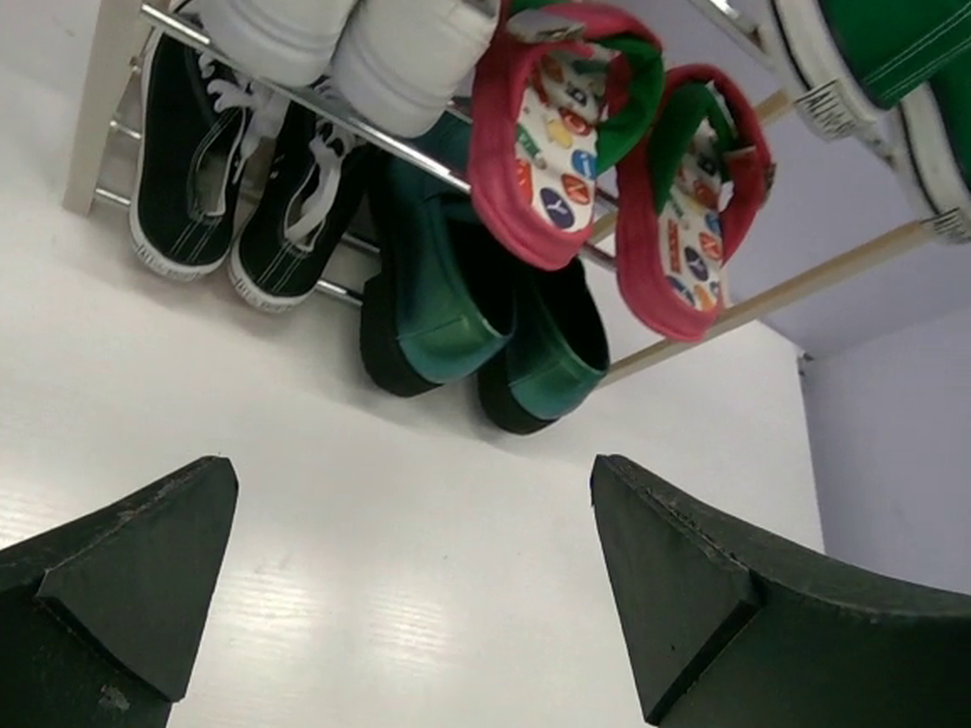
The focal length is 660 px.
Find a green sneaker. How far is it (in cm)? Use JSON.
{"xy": [854, 46], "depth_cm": 26.7}
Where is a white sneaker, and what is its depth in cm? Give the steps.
Location: (278, 29)
Endpoints: (209, 34), (340, 34)
Apparent span = 340 − 209 = 131 px
Actual span ≈ 6.3 cm
Depth = focal length × actual span ÷ apparent span = 660 × 6.3 ÷ 131 = 31.7 cm
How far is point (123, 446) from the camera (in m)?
0.426
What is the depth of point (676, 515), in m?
0.103
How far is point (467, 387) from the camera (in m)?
0.598
